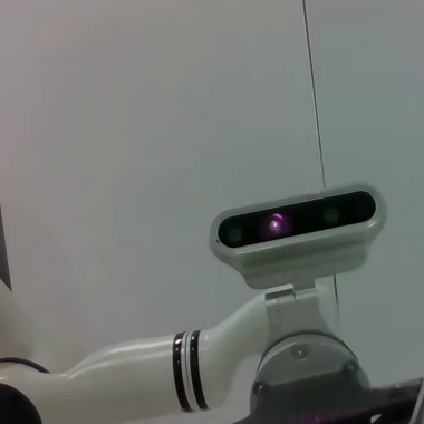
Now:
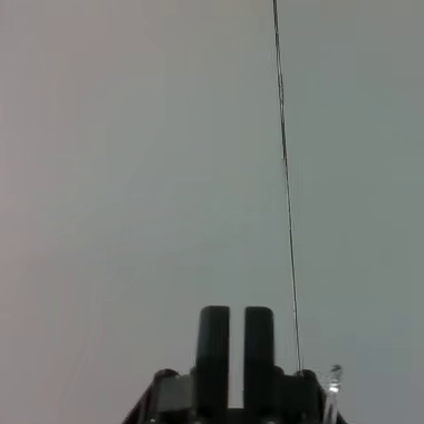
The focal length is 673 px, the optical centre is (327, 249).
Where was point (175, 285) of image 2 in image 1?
[190, 71]
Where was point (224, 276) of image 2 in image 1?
[240, 59]
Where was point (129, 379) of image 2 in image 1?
[158, 169]
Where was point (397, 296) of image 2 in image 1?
[418, 74]
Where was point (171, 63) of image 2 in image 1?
out of view
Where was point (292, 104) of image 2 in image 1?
out of view
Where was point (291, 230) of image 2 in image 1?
[306, 5]
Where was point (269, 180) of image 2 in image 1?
out of view
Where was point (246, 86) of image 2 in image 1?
out of view
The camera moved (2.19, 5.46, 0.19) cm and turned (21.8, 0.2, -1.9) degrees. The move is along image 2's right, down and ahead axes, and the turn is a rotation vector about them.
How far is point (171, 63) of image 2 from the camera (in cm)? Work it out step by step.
Match in image 1: out of view, so can't triangulate
Estimated depth ~ 93.9 cm
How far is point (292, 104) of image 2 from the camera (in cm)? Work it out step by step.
Match in image 1: out of view, so can't triangulate
Estimated depth ~ 93.7 cm
